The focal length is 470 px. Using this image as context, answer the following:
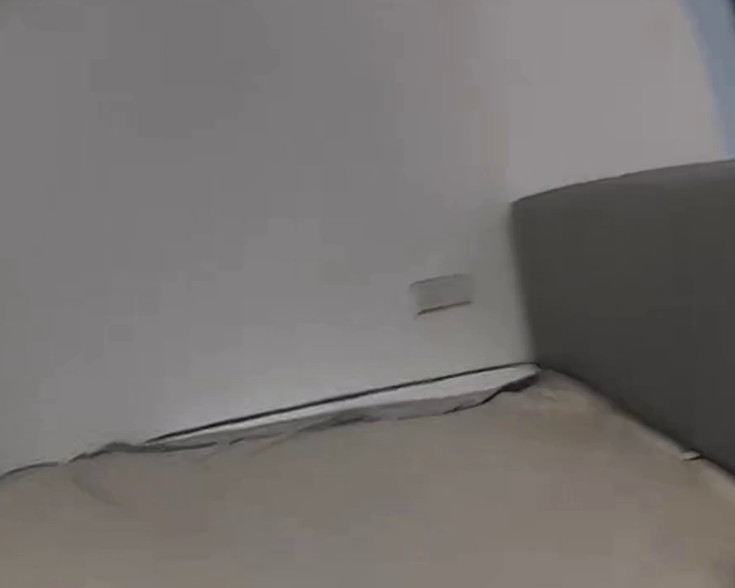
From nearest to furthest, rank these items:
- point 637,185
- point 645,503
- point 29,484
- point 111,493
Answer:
point 645,503, point 637,185, point 111,493, point 29,484

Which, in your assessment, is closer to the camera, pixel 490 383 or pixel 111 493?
pixel 111 493

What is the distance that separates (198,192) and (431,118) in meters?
0.735

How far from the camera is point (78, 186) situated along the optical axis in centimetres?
135.1

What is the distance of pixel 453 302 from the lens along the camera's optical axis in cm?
149.5

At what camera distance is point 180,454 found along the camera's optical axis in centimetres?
124.6

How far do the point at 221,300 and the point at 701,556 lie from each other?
1363mm

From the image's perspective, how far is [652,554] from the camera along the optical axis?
1.676ft

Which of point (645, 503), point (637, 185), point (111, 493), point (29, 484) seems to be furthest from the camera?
point (29, 484)

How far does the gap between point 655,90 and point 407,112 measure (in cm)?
87.4

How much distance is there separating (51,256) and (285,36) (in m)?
1.012

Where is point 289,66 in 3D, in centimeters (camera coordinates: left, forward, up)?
(22.7, 138.4, 71.8)

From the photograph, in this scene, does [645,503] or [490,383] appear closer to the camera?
[645,503]

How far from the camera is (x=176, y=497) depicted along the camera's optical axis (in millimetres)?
961

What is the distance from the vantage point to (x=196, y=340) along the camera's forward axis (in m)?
1.429

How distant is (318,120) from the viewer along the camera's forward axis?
140.7 cm

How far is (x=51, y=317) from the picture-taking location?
137.0cm

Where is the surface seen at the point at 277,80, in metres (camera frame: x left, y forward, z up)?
(0.261, 1.385, 0.671)

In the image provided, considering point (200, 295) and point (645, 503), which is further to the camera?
point (200, 295)

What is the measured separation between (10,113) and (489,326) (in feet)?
5.908

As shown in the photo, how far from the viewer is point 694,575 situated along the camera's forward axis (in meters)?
0.443

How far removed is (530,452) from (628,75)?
4.288 feet

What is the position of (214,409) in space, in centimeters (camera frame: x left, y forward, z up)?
(49.9, 145.0, -36.1)
